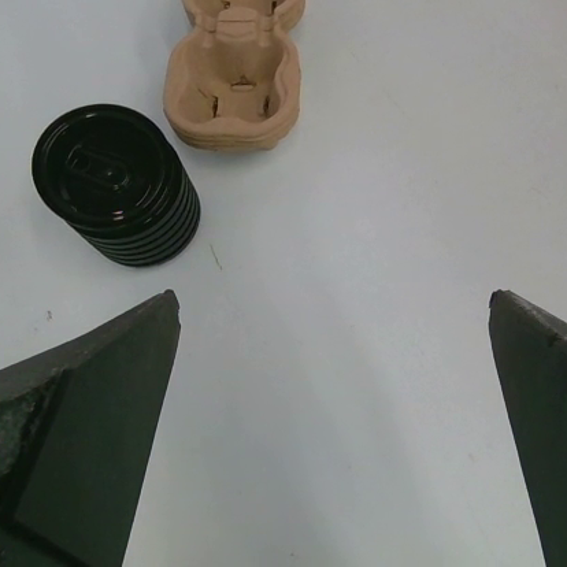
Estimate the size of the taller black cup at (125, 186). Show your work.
Real size: about 12.5 cm
Opposite edges: (52, 124), (190, 241)
Size in the image = sqrt((190 - 52)^2 + (241 - 124)^2) = 181 px
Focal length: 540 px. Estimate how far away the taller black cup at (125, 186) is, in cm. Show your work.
Distance = focal length * real size / size in the image = 540 * 12.5 / 181 = 37.3 cm
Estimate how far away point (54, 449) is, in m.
0.085
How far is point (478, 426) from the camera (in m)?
0.379
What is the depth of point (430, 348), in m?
0.399
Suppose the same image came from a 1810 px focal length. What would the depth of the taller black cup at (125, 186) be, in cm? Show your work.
Distance = focal length * real size / size in the image = 1810 * 12.5 / 181 = 125.0 cm
